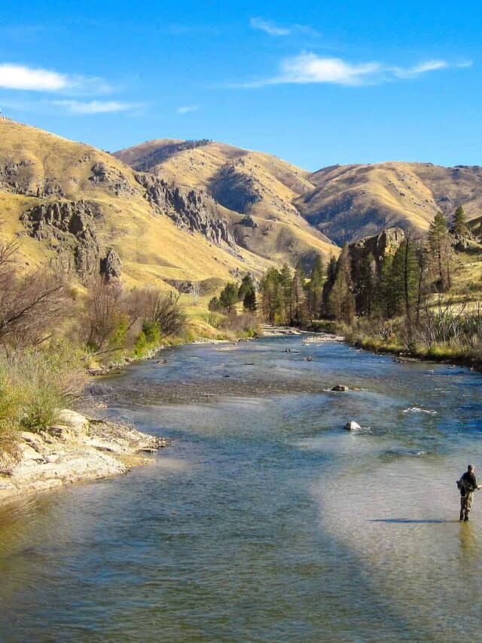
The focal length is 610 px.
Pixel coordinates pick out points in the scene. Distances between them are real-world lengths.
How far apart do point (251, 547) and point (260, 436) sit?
1170cm

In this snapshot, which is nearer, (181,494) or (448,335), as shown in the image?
(181,494)

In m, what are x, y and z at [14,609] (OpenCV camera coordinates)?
(-4.05, 5.15, 10.92)

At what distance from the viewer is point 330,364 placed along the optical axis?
2149 inches

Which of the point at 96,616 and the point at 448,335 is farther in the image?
the point at 448,335

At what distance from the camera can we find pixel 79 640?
10070mm

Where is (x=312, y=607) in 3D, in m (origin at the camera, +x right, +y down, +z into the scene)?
(1.31, 5.26, 11.22)

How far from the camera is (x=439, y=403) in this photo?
33125mm

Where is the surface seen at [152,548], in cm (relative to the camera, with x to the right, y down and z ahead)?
(-201, 516, 1388)

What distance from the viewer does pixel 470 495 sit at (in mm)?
15539

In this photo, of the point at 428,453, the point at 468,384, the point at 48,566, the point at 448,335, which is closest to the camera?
the point at 48,566

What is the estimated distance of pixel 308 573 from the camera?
1266 cm

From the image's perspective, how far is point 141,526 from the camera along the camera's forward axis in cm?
1514

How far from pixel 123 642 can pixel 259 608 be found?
2560 mm

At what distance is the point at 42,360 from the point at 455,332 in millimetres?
44984

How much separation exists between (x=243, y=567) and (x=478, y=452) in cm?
1280

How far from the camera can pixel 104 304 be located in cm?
5066

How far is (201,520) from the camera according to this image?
15664mm

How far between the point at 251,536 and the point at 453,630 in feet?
17.6

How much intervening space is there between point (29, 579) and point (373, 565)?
7.11 meters

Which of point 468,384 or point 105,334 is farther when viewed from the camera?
point 105,334

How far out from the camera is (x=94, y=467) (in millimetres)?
19469

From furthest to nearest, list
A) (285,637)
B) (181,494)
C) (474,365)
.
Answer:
(474,365), (181,494), (285,637)
